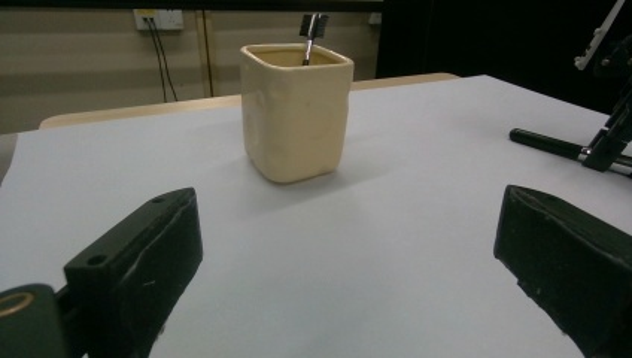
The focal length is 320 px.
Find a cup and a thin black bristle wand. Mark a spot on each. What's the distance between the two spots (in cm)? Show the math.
Cup: at (295, 94), depth ≈ 25.1 cm
Thin black bristle wand: at (315, 21), depth ≈ 31.3 cm
Gap in the image plane ≈ 8.9 cm
Depth gap = 31.3 − 25.1 = 6.2 cm
Total distance = √(gap in the image plane² + depth gap²) = √(8.9² + 6.2²) = 10.8 cm
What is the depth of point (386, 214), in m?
0.28
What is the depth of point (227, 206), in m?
0.27
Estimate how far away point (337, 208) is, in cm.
28.1
